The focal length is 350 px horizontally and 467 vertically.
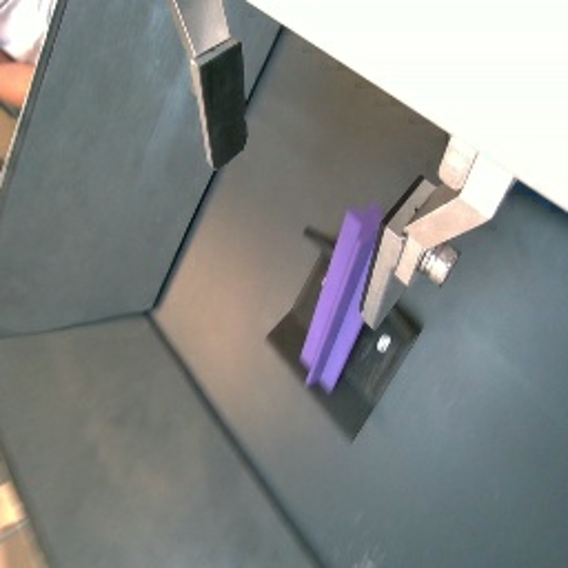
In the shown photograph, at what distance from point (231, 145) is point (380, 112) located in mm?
260

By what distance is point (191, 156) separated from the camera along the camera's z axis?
435 millimetres

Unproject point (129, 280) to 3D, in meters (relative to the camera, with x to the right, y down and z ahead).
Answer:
(-0.202, -0.003, 0.473)

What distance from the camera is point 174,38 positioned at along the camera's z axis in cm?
39.2

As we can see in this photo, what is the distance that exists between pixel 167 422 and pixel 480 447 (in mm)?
346

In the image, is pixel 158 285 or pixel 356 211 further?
pixel 158 285

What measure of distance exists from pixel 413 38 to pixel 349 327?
235mm

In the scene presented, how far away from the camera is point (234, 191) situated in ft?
1.444

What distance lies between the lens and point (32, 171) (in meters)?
0.412

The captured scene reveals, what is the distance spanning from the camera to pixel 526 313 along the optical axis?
0.304 m

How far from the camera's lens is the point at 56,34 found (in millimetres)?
375

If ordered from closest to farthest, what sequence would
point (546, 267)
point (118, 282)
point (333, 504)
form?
point (546, 267), point (333, 504), point (118, 282)

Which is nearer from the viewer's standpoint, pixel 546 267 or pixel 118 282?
pixel 546 267

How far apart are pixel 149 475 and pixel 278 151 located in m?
0.325

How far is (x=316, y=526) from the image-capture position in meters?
0.387

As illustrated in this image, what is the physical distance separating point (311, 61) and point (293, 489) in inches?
14.65

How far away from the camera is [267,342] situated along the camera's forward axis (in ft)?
1.242

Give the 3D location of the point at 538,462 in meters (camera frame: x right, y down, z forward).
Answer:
(0.227, 0.117, 0.300)

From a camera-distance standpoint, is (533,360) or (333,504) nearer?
(533,360)

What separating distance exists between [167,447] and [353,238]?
0.304 meters

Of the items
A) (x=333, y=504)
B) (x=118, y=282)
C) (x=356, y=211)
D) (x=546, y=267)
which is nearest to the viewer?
(x=356, y=211)

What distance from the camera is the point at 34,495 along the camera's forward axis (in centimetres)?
38.6

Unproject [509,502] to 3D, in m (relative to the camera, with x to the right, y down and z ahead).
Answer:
(0.208, 0.148, 0.308)
